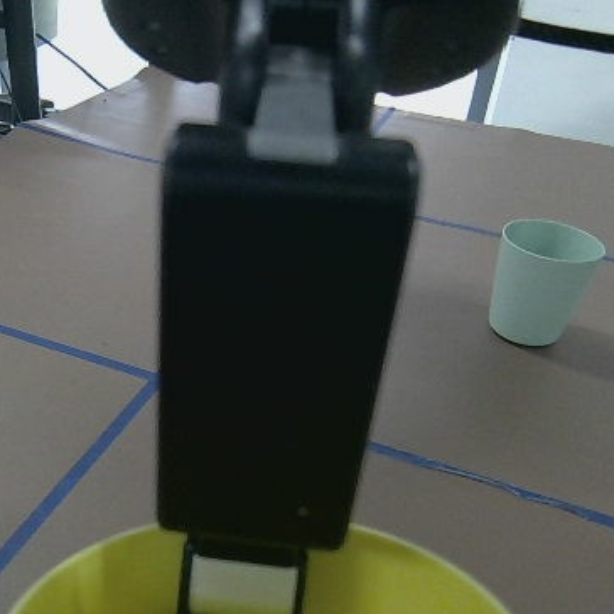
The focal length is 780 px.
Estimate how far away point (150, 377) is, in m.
0.579
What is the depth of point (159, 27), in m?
0.154
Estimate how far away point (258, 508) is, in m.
0.120
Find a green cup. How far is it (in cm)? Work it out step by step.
Pixel: (549, 258)
Endpoints: (506, 338), (562, 225)
Size in pixels = √((562 - 506)² + (338 - 225)²) = 126 px
Actual size ≈ 10.3 cm
Depth = focal length · actual size / size in pixels = 780 · 10.3 / 126 = 63.8 cm
